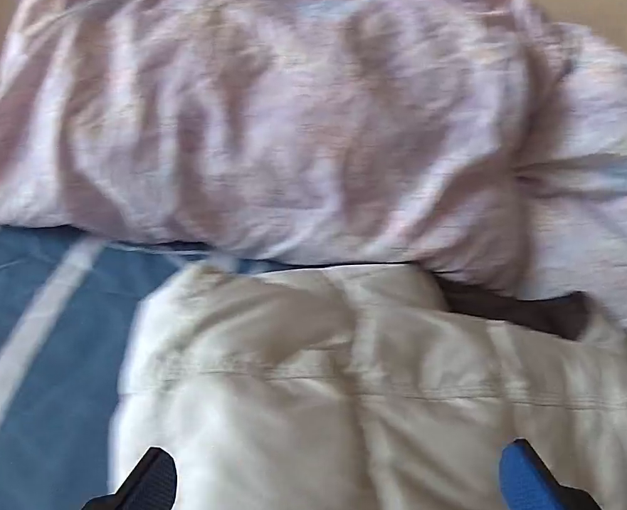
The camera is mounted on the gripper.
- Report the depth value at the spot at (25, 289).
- About 31.2 centimetres
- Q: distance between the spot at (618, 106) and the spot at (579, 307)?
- About 22.2 centimetres
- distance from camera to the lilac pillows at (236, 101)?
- About 35.3 centimetres
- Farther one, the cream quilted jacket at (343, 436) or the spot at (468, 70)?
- The spot at (468, 70)
